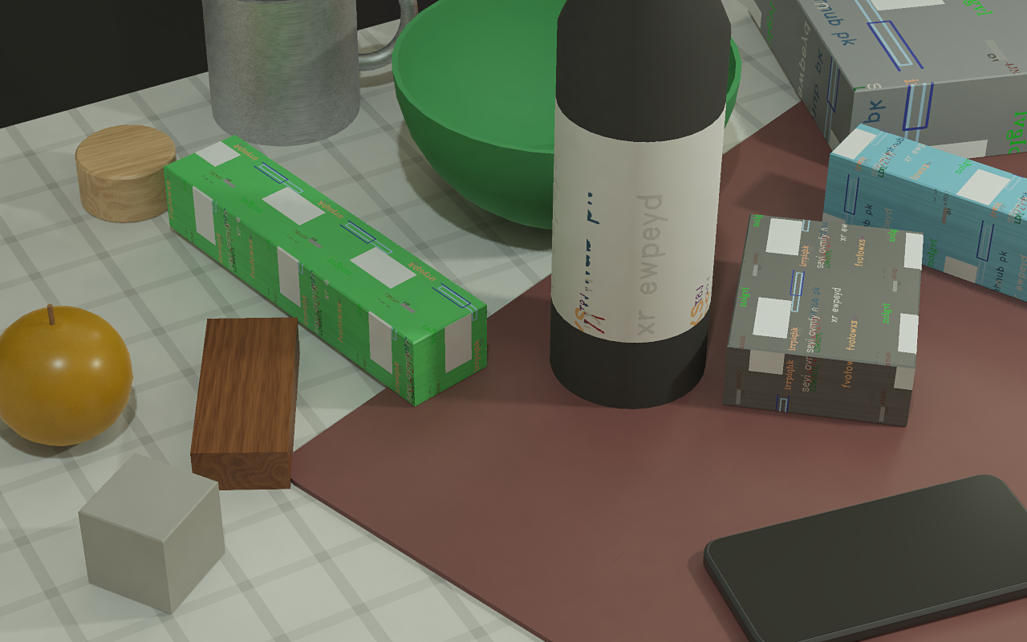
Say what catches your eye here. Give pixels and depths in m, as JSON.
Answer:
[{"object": "cylinder", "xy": [124, 172], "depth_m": 1.146}]

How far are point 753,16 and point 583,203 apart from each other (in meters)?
0.395

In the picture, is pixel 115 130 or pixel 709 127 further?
pixel 115 130

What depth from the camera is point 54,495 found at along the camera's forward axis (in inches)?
38.99

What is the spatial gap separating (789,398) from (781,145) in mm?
234

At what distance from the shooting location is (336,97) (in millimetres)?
1218

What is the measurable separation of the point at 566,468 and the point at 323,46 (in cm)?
31.5

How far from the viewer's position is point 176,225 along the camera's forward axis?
3.761ft

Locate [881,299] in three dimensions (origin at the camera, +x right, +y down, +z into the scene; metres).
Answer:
(0.176, -0.010, 1.047)

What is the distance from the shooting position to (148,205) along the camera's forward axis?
3.797ft

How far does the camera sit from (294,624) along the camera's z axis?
0.927 m

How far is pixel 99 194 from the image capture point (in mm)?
1152

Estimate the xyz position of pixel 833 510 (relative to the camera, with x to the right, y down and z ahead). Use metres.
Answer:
(0.142, 0.084, 0.969)

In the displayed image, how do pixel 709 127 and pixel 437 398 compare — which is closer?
pixel 709 127

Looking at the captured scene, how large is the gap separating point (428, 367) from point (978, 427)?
0.853ft

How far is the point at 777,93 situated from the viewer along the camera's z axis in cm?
126.9

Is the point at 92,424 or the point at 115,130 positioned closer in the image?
the point at 92,424

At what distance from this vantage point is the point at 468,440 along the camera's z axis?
101.8cm
